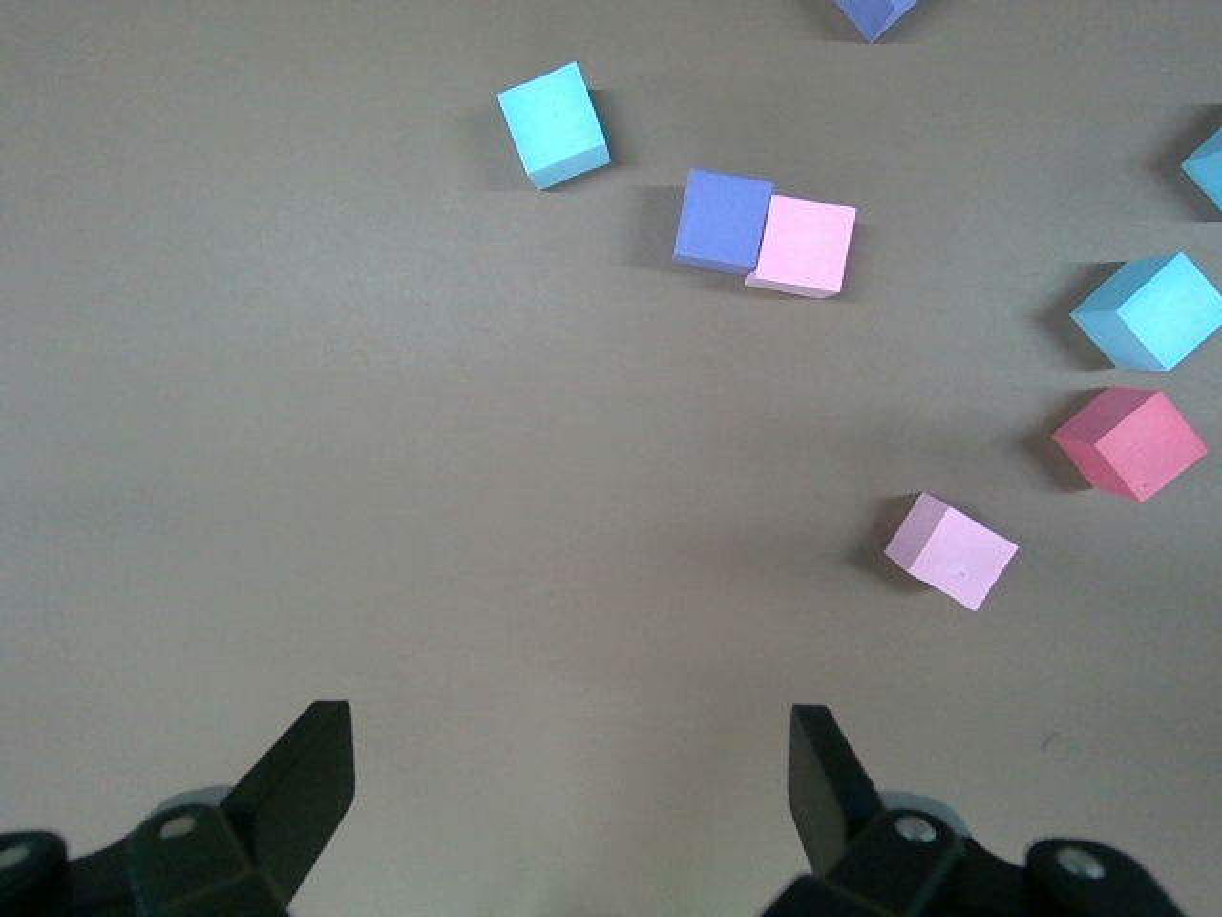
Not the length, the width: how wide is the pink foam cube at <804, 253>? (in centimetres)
6.2 cm
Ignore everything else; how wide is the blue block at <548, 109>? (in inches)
Looks like 2.4 in.
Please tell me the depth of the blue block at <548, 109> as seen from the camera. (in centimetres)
The blue block at <548, 109> sits about 52.5 cm away.
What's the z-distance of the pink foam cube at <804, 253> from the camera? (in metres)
0.531 m or so.
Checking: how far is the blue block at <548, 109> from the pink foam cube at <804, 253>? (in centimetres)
Best guess: 20.9 cm.
